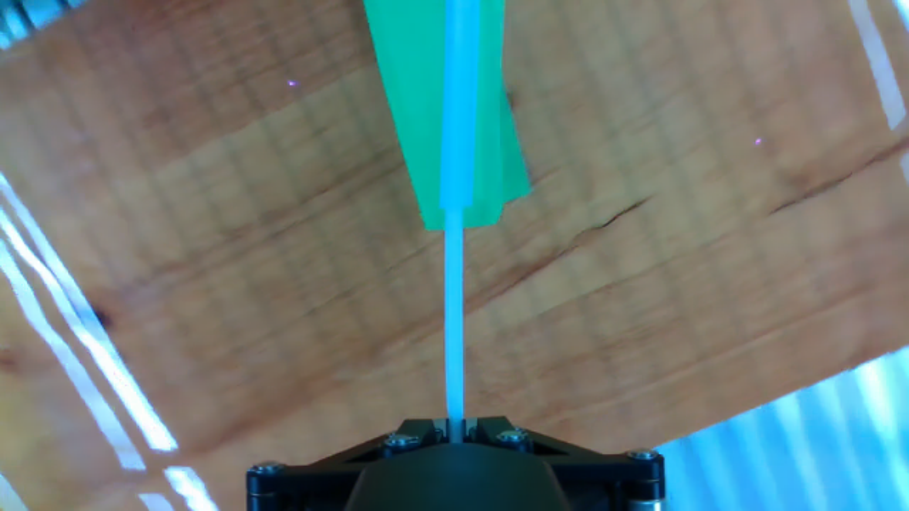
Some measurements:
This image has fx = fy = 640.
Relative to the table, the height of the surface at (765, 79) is 0 centimetres.
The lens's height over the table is 59 centimetres.
